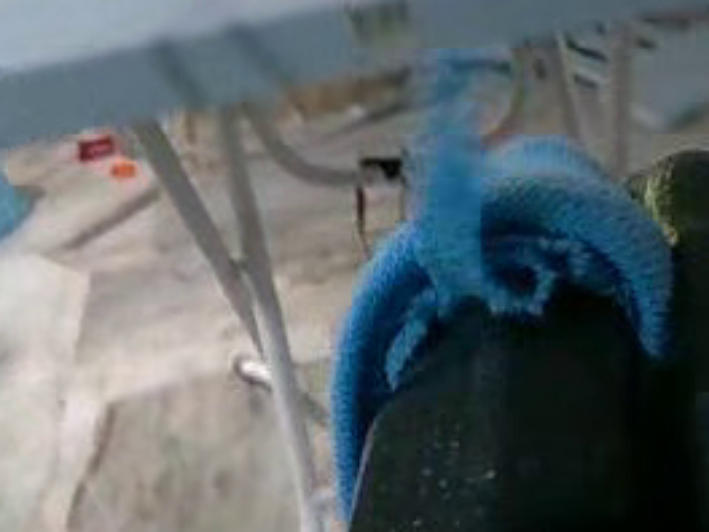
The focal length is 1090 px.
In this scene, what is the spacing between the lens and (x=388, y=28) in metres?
0.51

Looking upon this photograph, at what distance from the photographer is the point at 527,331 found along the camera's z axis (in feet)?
0.22

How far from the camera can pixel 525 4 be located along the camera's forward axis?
0.50 m

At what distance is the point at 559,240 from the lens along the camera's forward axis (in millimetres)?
67

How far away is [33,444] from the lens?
1443mm

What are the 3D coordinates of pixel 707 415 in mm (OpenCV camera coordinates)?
(20, 8, 60)

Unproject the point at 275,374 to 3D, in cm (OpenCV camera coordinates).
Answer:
(-6.9, 9.7, 103.3)

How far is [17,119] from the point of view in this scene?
1.730 feet

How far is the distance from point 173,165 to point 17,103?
0.35 meters

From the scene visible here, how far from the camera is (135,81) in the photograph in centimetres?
51.8

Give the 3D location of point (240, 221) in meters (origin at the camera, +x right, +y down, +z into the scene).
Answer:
(-0.099, -0.041, 1.007)

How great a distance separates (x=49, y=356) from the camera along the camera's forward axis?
5.221ft

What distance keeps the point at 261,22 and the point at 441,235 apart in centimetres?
45.2

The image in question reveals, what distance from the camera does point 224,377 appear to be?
145.3 centimetres
